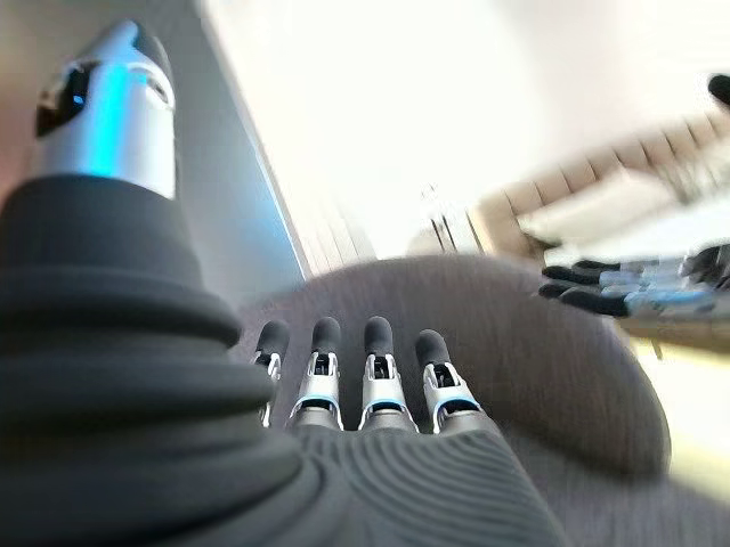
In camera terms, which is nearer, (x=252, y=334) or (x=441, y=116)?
(x=252, y=334)

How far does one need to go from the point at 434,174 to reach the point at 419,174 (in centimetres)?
8.1

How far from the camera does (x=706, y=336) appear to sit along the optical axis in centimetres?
108.9

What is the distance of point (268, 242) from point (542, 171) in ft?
5.638

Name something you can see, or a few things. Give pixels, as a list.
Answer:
- chair (549, 352)

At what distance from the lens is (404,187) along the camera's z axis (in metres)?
1.916

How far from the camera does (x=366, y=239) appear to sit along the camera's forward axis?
6.261ft

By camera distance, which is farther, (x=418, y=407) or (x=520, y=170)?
(x=520, y=170)

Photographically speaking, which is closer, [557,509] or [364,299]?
[557,509]

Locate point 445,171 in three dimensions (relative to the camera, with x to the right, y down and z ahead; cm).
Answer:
(58.0, -44.4, 193.7)

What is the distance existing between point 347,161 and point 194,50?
102.7 centimetres

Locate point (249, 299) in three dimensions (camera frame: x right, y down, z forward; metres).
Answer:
(-0.236, 0.122, 0.945)

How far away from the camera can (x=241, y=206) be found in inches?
37.62

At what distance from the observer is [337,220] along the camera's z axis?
1.884 metres

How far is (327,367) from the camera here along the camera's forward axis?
143mm

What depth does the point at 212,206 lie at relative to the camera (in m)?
0.946

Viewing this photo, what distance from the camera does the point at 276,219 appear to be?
965mm

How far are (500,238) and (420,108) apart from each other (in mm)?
842
